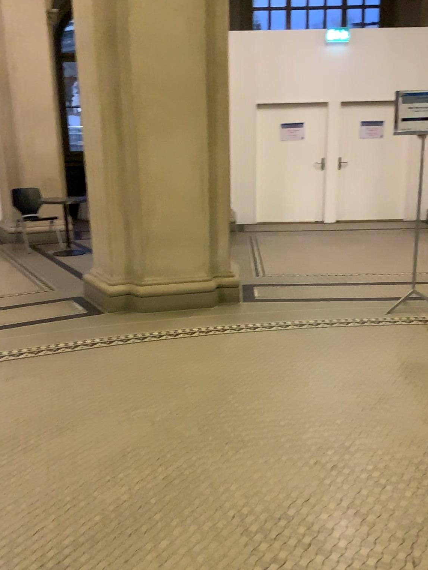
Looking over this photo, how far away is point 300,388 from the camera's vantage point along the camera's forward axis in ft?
11.3

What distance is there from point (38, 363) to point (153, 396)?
100cm

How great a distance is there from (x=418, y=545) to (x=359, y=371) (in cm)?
167

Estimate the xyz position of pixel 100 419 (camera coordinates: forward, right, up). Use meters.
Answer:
(3.11, -0.59, -0.70)

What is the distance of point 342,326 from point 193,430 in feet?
6.42

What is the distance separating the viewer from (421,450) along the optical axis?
269cm

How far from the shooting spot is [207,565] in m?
1.99

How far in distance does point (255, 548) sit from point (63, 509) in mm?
777

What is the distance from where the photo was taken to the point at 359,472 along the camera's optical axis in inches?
99.6

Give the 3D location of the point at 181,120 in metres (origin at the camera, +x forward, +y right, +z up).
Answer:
(4.93, -0.26, 1.33)

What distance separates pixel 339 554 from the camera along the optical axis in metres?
2.02

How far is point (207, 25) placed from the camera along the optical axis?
481 cm

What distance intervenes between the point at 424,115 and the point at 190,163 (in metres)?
1.92

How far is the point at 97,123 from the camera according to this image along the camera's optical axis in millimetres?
4935

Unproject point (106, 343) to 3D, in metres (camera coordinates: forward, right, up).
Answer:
(4.29, -0.77, -0.42)

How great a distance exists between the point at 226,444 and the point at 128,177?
2.80 m

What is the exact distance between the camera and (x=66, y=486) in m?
2.48

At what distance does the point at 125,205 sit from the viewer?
4.99 meters
